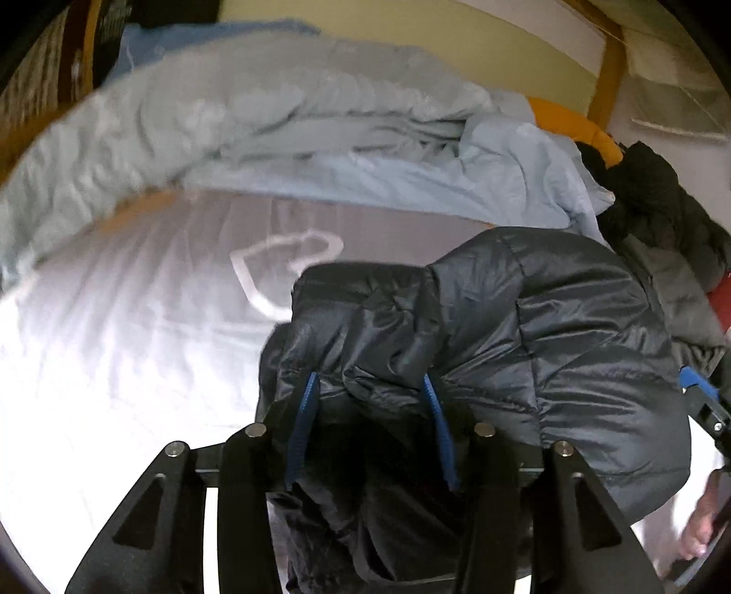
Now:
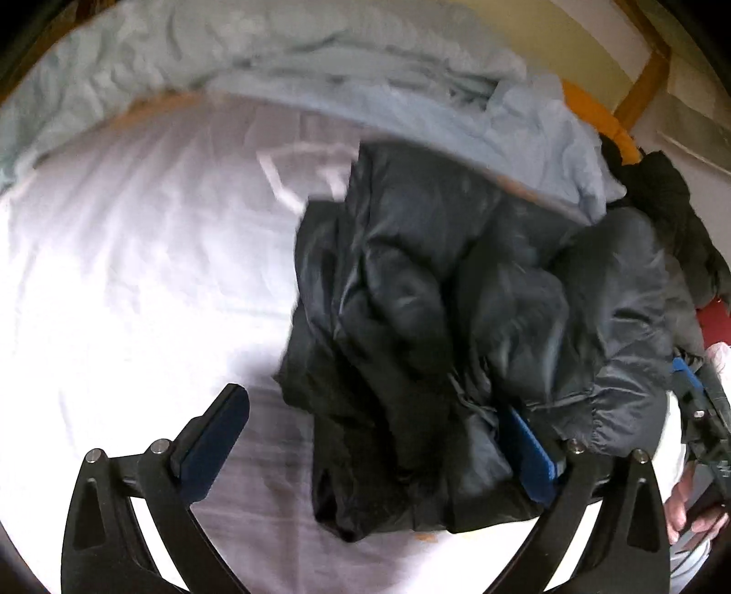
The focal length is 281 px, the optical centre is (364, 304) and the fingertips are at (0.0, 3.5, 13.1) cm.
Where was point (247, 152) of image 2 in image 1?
[222, 256]
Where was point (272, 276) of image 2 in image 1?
[249, 388]
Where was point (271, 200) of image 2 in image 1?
[245, 307]
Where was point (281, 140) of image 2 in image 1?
[253, 237]
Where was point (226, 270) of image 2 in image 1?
[209, 385]
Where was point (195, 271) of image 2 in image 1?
[182, 387]
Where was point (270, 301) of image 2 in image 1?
[247, 412]
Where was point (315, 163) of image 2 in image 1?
[286, 258]
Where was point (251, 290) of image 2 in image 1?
[231, 404]
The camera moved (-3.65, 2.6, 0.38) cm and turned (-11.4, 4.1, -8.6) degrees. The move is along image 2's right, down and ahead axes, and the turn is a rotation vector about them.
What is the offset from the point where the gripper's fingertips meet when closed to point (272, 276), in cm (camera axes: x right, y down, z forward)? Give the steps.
Same point in image 1: (249, 388)
Lens distortion: too large to triangulate
Depth ≈ 16.6 cm
Right of the camera ≈ -5.7 cm
Down from the camera ≈ -1.8 cm
From the fingertips = (right, down, depth) - fingertips = (-5.7, -1.8, 16.6) - (0.0, 3.5, 13.1) = (-5.7, -5.3, 3.5) cm
Between the fingers? no
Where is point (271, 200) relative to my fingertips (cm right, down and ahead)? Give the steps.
Same point in image 1: (245, 307)
Lens distortion: small
Corrected for the turn = (245, 307) rotated by (11.4, -4.1, 8.6) degrees = (222, 229)
Parallax in x = 222 - 271 = -49 px
Pixels from centre = 222 - 364 = -142 px
Depth = (focal length · move right - pixels from centre · move ahead) / parallax = (281 · (-3.65) - (-142) · 0.38) / (-49) = (-1025.65 - (-53.96)) / (-49) = -971.69 / (-49) = 19.8 cm
Right of the camera ≈ -7.2 cm
Down from the camera ≈ -8.1 cm
From the fingertips = (right, down, depth) - fingertips = (-7.2, -8.1, 19.8) - (0.0, 3.5, 13.1) = (-7.2, -11.6, 6.7) cm
Between the fingers? no
